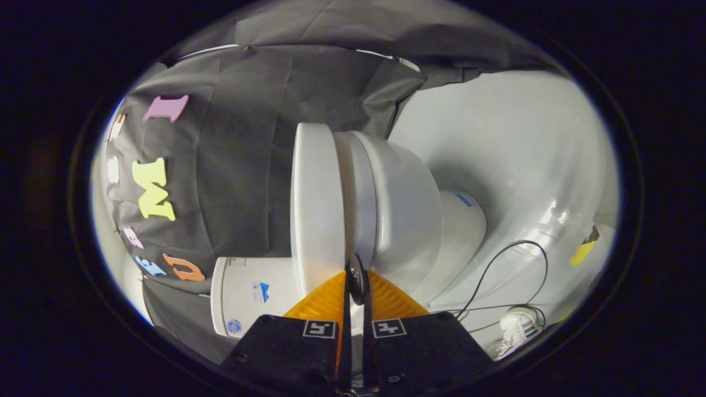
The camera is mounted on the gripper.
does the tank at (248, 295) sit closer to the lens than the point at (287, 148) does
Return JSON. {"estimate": true}
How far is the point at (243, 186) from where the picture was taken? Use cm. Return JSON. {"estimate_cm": 76.8}
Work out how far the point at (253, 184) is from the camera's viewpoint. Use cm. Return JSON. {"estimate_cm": 79.2}
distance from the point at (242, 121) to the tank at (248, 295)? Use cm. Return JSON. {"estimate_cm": 80.7}
